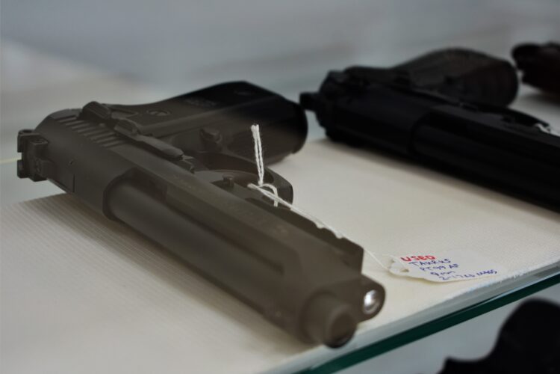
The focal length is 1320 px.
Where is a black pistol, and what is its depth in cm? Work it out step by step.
Location: (212, 198)
Endpoints: (57, 111), (379, 309)
Apparent size = sqrt((379 - 57)^2 + (309 - 111)^2) = 378 px
Actual size ≈ 16.4 cm
Depth = focal length * actual size / apparent size = 1320 * 16.4 / 378 = 57.3 cm
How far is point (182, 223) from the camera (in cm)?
55.1
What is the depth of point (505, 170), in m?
0.677
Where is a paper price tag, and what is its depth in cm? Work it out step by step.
Location: (446, 265)
Endpoints: (390, 265), (504, 267)
Apparent size = sqrt((504 - 390)^2 + (267 - 265)^2) = 114 px
Actual size ≈ 5.0 cm
Depth = focal length * actual size / apparent size = 1320 * 5.0 / 114 = 57.9 cm
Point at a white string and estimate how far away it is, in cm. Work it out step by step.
Location: (274, 189)
Endpoints: (252, 126), (337, 237)
Apparent size = sqrt((337 - 252)^2 + (237 - 126)^2) = 140 px
Actual size ≈ 6.3 cm
Depth = focal length * actual size / apparent size = 1320 * 6.3 / 140 = 59.4 cm
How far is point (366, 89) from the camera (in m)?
0.750
